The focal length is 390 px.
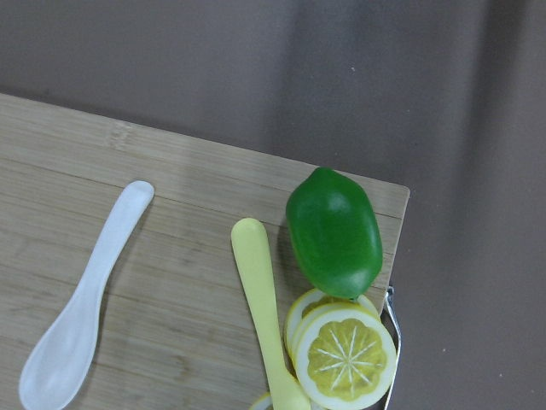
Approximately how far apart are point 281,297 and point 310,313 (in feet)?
0.072

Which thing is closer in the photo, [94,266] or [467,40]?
[94,266]

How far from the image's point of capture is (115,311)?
251 millimetres

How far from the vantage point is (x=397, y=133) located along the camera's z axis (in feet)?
0.858

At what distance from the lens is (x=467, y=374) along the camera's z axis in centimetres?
25.6

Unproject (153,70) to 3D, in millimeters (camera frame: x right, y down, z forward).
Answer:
(-82, -91, 269)

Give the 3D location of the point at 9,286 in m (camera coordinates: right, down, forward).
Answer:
(-0.171, 0.054, 0.254)

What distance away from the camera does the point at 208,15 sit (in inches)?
10.57

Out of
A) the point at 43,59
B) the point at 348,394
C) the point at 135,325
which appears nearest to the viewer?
the point at 348,394

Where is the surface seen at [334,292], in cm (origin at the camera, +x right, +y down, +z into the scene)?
(3.3, 4.8, 21.1)

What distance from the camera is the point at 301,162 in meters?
0.249

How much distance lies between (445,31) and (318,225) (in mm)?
167

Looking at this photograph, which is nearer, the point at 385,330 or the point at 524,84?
the point at 385,330

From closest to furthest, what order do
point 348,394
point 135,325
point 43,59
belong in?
1. point 348,394
2. point 135,325
3. point 43,59

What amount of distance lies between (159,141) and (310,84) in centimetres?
10.7

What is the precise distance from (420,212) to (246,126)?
12.8 cm

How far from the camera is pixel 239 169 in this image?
250 mm

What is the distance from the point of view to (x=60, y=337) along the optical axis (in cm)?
24.1

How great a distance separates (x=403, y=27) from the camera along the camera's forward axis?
0.864 ft

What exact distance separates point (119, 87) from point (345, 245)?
0.187 metres

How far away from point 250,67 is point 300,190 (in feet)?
0.345

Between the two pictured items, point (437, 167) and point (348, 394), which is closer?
point (348, 394)

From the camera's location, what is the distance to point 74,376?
0.239 meters
